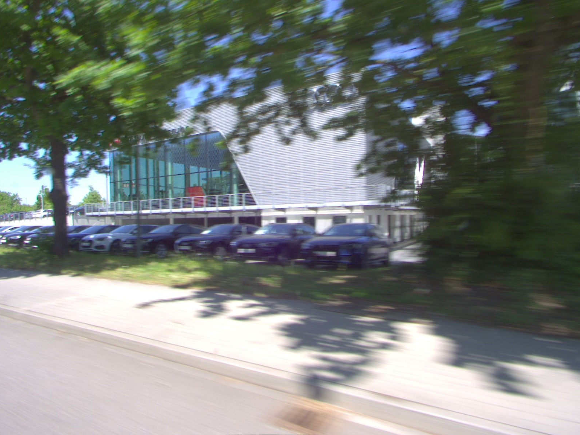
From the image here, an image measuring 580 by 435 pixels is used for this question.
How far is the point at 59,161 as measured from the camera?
11.4 meters

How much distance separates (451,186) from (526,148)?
4.65 feet

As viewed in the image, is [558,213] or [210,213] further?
[210,213]

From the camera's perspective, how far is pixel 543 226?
203 inches

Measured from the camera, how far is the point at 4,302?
608 centimetres

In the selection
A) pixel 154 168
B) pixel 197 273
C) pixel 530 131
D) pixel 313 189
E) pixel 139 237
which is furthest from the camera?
pixel 154 168

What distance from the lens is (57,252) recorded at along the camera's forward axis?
37.1 feet

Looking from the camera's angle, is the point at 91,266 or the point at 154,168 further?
the point at 154,168

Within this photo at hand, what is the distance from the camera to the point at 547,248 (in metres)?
5.18

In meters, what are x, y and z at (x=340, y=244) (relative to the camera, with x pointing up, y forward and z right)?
(-0.69, 9.66, 1.34)

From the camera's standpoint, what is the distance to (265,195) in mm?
29210

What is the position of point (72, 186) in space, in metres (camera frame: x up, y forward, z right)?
(1.01, 11.70, -7.42)

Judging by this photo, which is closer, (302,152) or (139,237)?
(139,237)

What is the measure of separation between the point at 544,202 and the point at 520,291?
1293 millimetres

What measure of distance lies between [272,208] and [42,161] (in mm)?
17284

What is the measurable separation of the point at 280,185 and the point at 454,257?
74.9 feet

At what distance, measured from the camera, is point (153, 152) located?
11.3 m

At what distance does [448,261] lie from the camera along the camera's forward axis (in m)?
6.22

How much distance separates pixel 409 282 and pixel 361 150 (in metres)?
20.2

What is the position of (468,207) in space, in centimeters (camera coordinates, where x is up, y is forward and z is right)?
(14, 573, 277)

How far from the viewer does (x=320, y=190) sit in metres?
26.9

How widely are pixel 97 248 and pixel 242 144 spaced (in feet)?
28.9

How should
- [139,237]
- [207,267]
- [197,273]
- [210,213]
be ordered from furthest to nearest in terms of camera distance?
[210,213] > [139,237] > [207,267] > [197,273]
